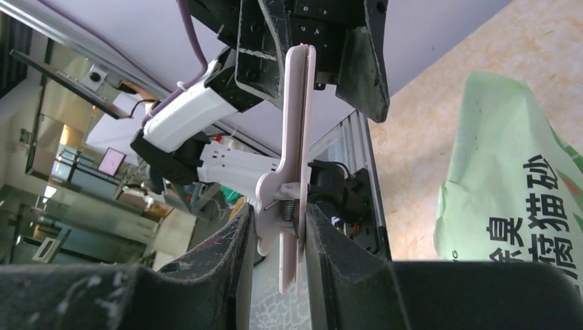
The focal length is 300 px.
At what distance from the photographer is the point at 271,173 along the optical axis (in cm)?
14.0

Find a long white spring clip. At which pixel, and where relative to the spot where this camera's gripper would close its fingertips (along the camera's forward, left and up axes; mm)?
(295, 137), offset (-12, -6, 34)

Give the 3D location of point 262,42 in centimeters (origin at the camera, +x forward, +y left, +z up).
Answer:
(19.9, 2.0, 8.4)

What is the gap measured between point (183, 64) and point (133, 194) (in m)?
3.986

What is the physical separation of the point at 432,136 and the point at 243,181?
14.03 inches

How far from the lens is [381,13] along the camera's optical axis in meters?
0.186

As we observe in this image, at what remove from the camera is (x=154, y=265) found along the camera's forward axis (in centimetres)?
394.1

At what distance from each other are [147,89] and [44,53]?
333.2cm

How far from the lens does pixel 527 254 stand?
218 mm

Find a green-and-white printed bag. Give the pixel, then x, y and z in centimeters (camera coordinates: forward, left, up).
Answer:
(509, 179), at (24.4, -18.1, -1.0)

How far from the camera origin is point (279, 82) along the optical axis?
0.172m

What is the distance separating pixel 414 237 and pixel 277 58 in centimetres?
41.3

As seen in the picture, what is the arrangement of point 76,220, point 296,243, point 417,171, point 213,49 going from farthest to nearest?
point 76,220
point 213,49
point 417,171
point 296,243

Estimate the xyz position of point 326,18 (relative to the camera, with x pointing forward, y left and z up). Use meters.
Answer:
(0.208, -0.025, 0.104)

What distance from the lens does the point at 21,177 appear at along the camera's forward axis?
3809 mm

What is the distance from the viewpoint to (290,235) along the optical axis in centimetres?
15.4

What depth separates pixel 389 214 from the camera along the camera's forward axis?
551 mm

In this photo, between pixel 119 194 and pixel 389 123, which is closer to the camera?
pixel 389 123

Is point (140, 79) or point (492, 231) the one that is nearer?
point (492, 231)
